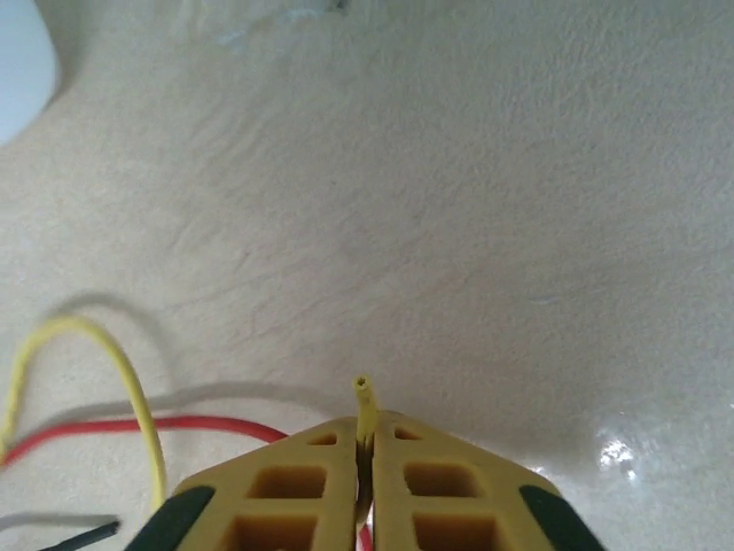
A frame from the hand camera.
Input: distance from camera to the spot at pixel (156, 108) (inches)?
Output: About 4.0 inches
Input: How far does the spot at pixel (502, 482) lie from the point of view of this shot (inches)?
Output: About 2.6 inches
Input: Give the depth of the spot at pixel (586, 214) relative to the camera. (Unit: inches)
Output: About 3.3 inches
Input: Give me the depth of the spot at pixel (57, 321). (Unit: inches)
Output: About 4.7 inches
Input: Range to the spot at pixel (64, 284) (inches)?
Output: About 4.6 inches
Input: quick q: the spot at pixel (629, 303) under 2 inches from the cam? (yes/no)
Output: No
